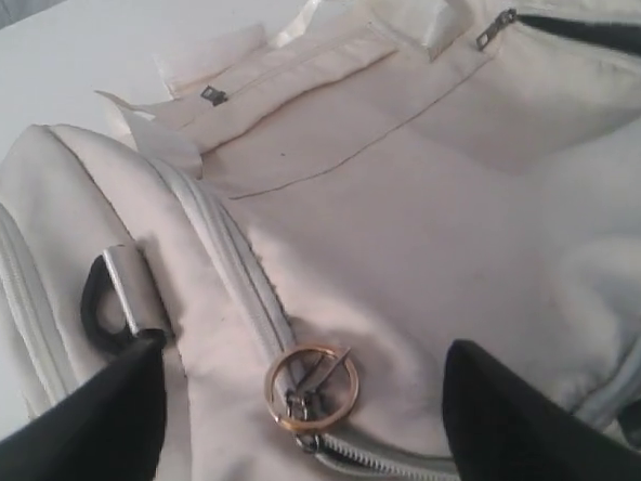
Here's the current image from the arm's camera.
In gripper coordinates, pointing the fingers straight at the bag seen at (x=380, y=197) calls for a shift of 5 centimetres right and 3 centimetres down.
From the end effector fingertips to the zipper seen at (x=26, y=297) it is 14 centimetres.
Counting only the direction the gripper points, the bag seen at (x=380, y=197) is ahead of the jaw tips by 24 centimetres.
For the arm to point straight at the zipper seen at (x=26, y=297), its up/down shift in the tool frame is 2 centimetres down.
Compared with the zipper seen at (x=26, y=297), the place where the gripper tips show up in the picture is lower.
